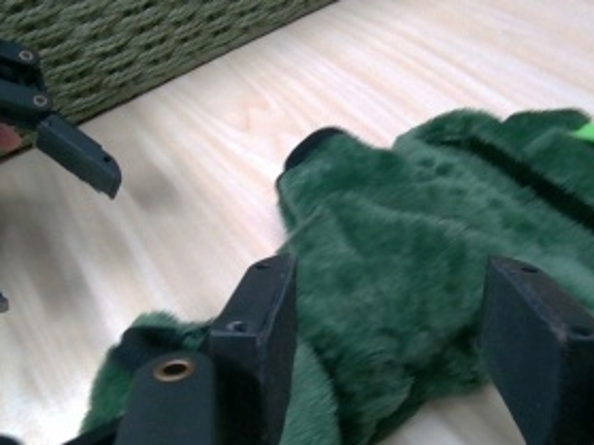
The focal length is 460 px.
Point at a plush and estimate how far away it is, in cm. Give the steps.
Position in the image: (518, 186)
Edge pixels: (335, 128), (461, 391)
Span in pixels = sqrt((461 - 335)^2 + (391 - 128)^2) = 292 px
Actual span: about 12.4 cm
Depth = focal length * actual span / span in pixels = 460 * 12.4 / 292 = 19.5 cm
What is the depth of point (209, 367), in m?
0.07
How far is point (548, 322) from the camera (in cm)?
7.4
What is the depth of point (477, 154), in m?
0.21
